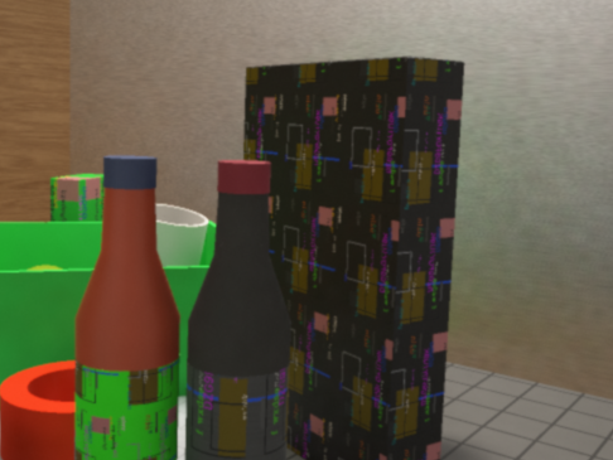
camera to the bottle located at (126,356) distance pls
[m] Roughly is fine. Number only.
=> 0.42
How far from the camera would you say the box located at (363,258) is in m? Roughly is fine. Number only.
=> 0.52
How far would I have to move to get from the bottle located at (126,356) to the surface at (474,269) in a straight line in m? Roughly is fine. Number only.
=> 0.68
